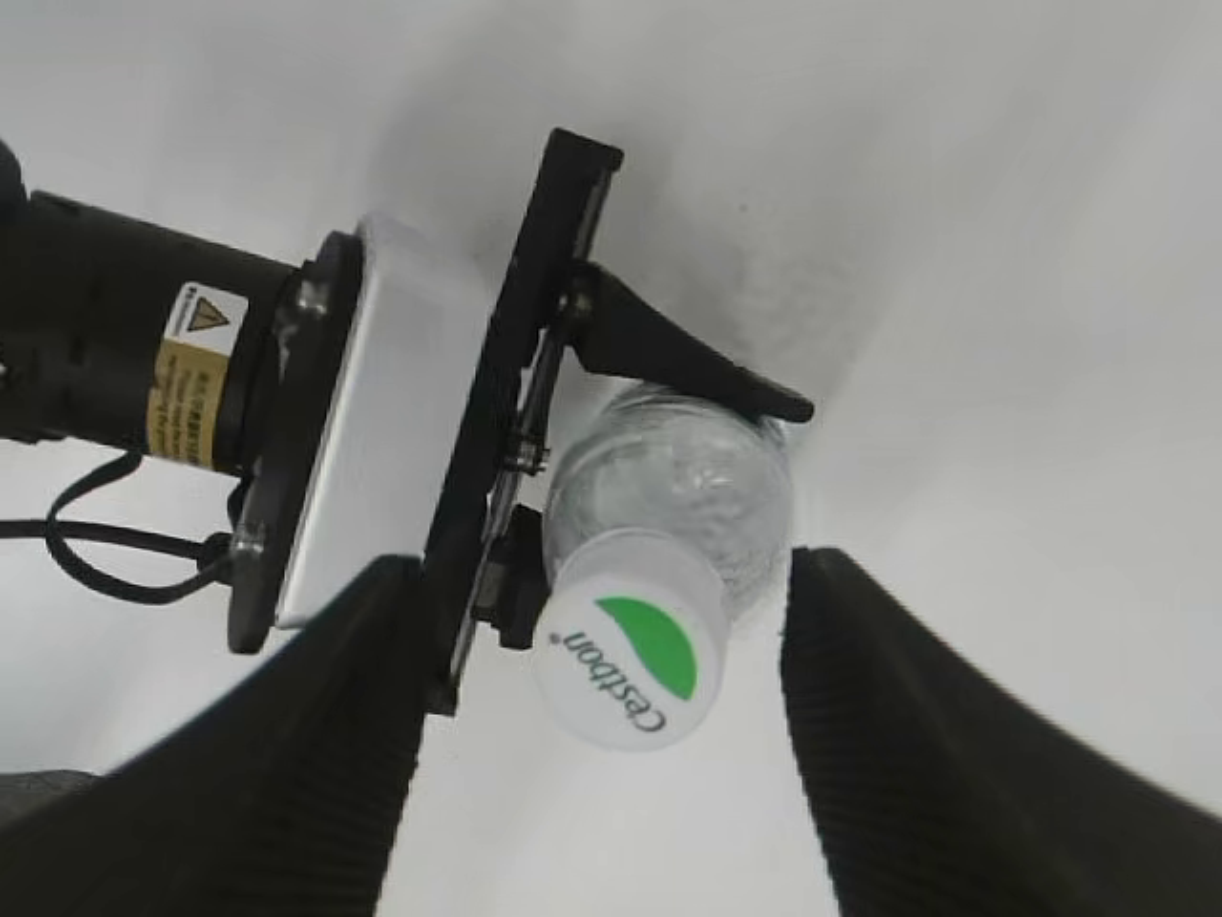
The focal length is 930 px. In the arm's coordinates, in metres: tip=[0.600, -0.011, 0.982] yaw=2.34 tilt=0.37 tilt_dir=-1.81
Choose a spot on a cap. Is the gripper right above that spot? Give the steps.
Cap: pixel (634, 665)
Spot straight below the gripper: (651, 543)
Gap right in the picture ≈ -0.002 m
Gap up in the picture ≈ -0.019 m
Picture right, in the arm's axes = (cos(yaw), sin(yaw)) = (cos(2.34), sin(2.34)) = (-0.696, 0.718)
Picture up, in the arm's axes = (-sin(yaw), cos(yaw)) = (-0.718, -0.696)
Move = gap right * picture right + gap up * picture up = -0.002 * (-0.696, 0.718) + (-0.019) * (-0.718, -0.696) = (0.015, 0.012) m
New position = tip + move = (0.600, -0.011) + (0.015, 0.012) = (0.615, 0.001) m
Distance to move = sqrt(0.015^2 + 0.012^2) = 0.019 m
Lined up (within 0.02 m)? 0.019 < 0.02, so yes
